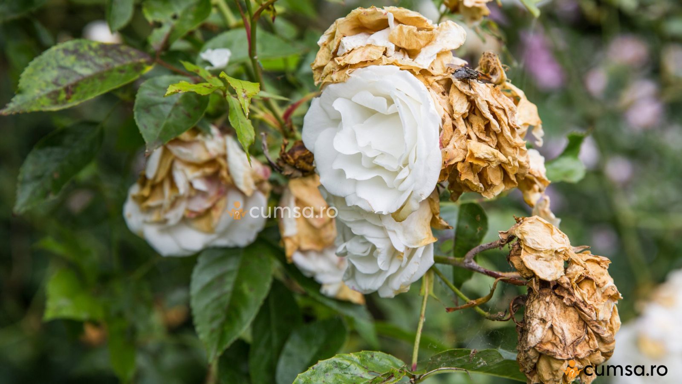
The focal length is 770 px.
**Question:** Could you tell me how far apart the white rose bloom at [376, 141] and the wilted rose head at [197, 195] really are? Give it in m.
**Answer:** 0.097

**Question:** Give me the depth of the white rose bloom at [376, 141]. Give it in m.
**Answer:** 0.226

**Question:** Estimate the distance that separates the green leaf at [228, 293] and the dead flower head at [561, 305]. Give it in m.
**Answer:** 0.129

